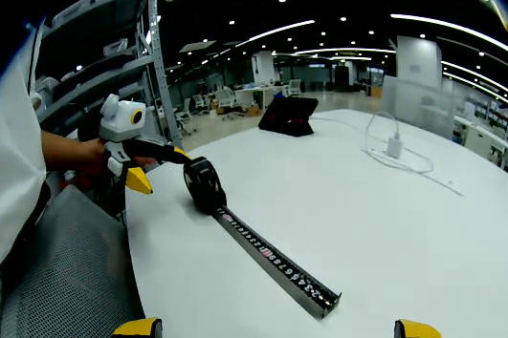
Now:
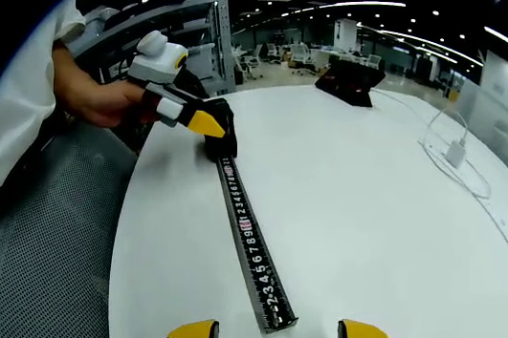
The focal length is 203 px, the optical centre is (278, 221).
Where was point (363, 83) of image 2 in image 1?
[302, 114]
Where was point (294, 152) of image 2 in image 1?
[271, 189]
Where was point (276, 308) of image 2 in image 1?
[320, 297]
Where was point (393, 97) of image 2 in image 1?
[328, 119]
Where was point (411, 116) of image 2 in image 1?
[347, 129]
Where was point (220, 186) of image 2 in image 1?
[225, 231]
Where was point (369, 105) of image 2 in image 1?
[311, 132]
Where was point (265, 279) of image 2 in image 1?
[302, 282]
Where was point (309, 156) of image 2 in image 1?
[284, 189]
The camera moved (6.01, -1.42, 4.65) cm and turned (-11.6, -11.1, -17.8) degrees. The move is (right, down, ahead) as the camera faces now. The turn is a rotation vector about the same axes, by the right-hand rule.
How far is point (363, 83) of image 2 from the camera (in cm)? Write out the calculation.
Match in image 1: (302, 114)
Lens distortion: too large to triangulate
Estimated depth ~ 43.0 cm
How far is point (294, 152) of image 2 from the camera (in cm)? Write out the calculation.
Match in image 1: (271, 189)
Lens distortion: small
Corrected for the turn = (271, 189) rotated by (11.6, 11.1, 17.8) degrees = (328, 150)
Disparity in x = 328 - 294 = 34 px
Pixels from centre = 328 - 278 = 50 px
Depth = (focal length * move right - pixels from centre * move ahead) / disparity = (203 * 6.01 - 50 * 4.65) / 34 = (1220.03 - 232.5) / 34 = 987.53 / 34 = 29.0 cm
